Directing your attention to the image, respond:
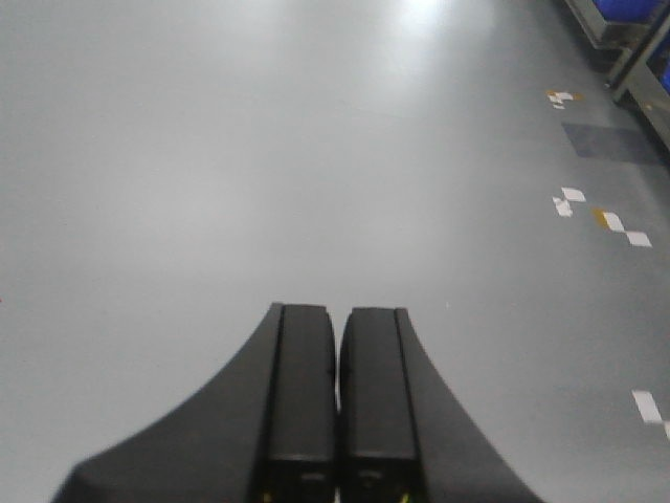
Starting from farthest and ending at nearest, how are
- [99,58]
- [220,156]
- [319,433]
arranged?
[99,58]
[220,156]
[319,433]

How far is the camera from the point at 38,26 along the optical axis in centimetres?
193.8

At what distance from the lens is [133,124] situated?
162.3cm

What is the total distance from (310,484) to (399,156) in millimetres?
1583

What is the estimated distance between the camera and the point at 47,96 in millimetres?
1718

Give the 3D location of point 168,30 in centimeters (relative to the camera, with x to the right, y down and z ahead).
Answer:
(-63.2, -80.4, 211.3)

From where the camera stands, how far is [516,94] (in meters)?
1.87

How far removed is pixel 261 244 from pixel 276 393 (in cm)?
112.5

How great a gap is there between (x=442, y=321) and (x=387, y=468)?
1217 millimetres

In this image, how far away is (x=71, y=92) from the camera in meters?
1.76

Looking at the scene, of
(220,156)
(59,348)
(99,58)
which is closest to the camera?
(59,348)

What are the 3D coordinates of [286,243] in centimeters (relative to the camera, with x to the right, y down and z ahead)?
(-8.9, 3.6, 123.7)

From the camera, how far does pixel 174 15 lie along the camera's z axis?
2166mm

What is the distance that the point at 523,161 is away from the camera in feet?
5.64

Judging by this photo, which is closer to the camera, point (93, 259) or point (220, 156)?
point (93, 259)

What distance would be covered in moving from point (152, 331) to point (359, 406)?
1058 millimetres

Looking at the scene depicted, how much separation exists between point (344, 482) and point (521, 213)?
1.66 m

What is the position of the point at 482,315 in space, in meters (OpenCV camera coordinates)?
(0.393, 0.216, 1.285)

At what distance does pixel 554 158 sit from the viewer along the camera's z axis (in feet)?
5.80

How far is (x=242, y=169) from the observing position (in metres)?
1.39

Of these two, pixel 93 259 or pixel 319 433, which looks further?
pixel 93 259

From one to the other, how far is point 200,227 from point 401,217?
567 millimetres

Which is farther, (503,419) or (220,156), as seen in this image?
(220,156)
